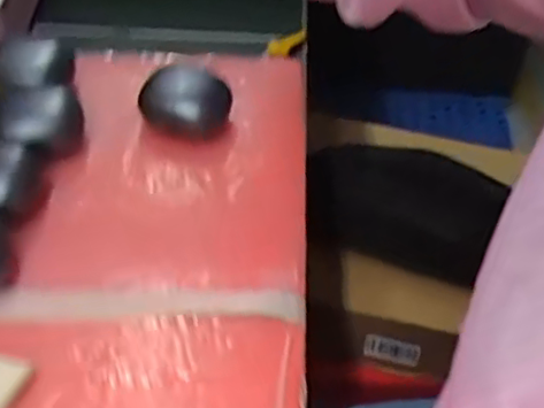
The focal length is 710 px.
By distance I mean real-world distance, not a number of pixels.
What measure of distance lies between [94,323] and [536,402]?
0.745ft

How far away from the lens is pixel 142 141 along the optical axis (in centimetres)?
45.7

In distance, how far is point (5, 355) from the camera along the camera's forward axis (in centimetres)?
34.0

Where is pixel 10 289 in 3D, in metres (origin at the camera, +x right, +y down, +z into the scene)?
(-0.137, 0.045, 0.371)

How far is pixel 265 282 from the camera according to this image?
403 mm

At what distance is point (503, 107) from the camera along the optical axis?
61.36 inches

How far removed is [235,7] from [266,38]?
0.049m

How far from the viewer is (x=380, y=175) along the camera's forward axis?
0.680 meters

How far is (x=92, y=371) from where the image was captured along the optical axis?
340mm

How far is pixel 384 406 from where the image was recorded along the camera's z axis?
1.720 feet

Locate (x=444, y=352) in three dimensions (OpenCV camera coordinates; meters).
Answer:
(0.150, 0.130, 0.611)

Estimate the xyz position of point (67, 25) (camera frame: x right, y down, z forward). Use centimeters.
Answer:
(-15.2, -13.0, 54.6)

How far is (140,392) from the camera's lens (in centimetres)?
33.5

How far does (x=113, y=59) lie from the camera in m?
0.514
